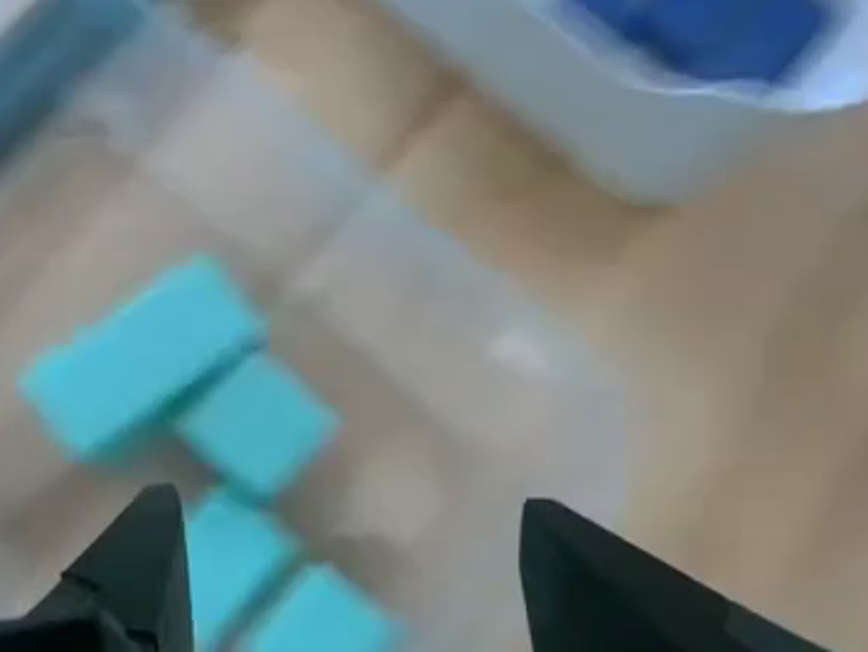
1. Hauling the teal block located at 106,382 over to the blue block located at 318,643, which side of the teal block located at 106,382 is the leading side, right or left?
A) left
B) right
B
2. Starting at the blue block located at 318,643 in the picture, which direction, left or right, leads horizontally to the teal block located at 106,382?
A) right
B) left
B
